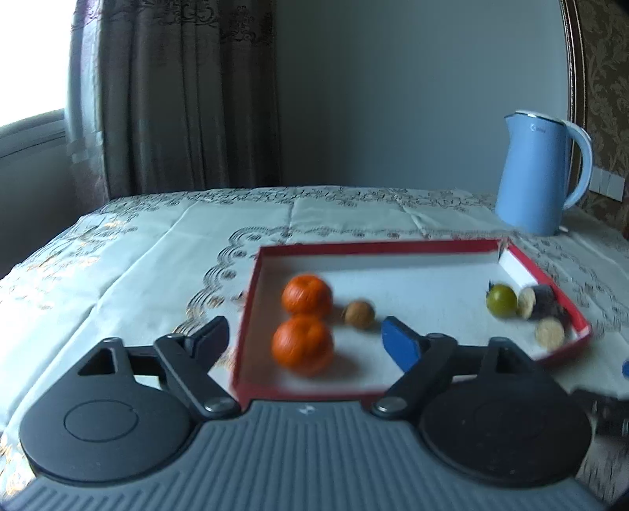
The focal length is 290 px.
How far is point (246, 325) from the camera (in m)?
0.22
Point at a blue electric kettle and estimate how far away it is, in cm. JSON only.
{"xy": [539, 173], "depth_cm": 40.3}
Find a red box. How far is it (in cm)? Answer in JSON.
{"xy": [444, 246], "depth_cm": 33.0}
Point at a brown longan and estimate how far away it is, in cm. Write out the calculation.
Position in the image: (359, 313)
Opposite edges: (342, 315), (375, 315)
Apparent size = 375 - 342 = 33 px
True size ≈ 2.8 cm
Distance from the camera = focal length · true size / apparent size = 290 · 2.8 / 33 = 24.6 cm
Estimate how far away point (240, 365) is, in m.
0.19
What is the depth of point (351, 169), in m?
1.23
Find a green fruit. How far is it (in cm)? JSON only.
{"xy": [502, 300], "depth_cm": 23.7}
